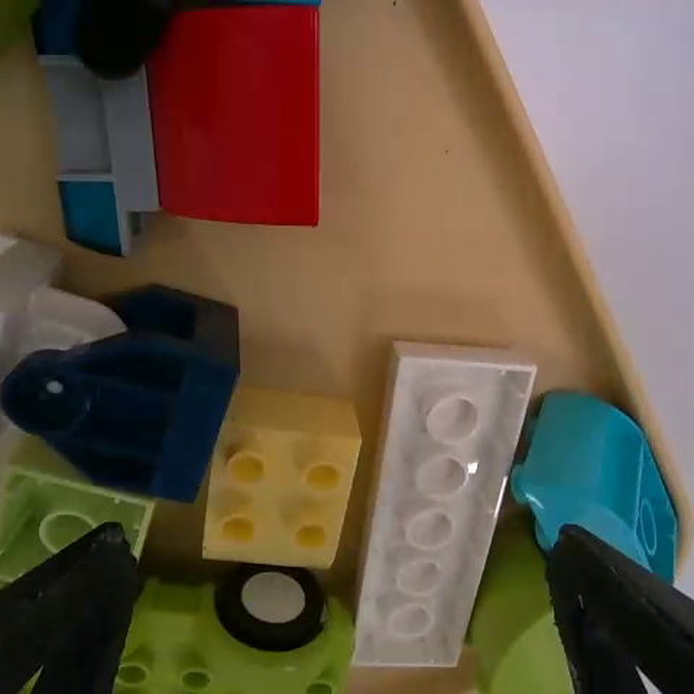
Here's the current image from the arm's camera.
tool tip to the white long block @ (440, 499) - 5.6 centimeters.
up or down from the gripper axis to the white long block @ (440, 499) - Down.
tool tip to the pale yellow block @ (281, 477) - 3.7 centimeters.
